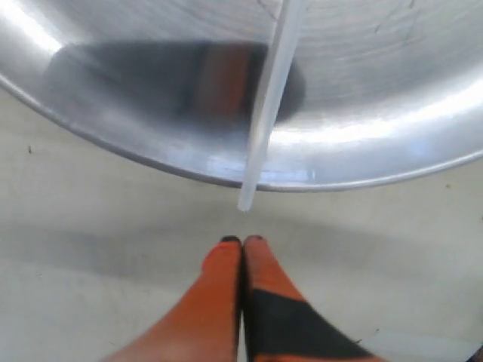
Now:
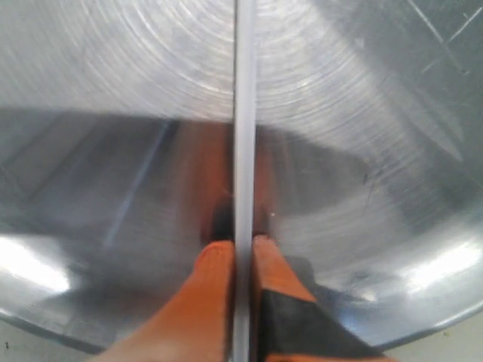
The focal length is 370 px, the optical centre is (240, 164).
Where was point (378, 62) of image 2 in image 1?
out of view
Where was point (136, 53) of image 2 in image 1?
out of view
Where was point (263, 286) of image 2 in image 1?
on the gripper
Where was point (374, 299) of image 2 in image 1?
[388, 134]
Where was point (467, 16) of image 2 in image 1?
out of view
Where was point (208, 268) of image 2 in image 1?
on the gripper
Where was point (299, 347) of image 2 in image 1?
on the gripper
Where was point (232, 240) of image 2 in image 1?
on the gripper
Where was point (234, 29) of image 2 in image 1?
out of view
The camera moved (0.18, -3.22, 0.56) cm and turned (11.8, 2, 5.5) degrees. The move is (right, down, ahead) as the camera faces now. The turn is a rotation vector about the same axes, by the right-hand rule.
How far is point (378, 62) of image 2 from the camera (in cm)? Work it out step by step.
In image 1: out of view, so can't triangulate
Depth ≈ 10.1 cm
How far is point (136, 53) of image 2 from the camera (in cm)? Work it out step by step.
In image 1: out of view, so can't triangulate
Depth ≈ 9.8 cm
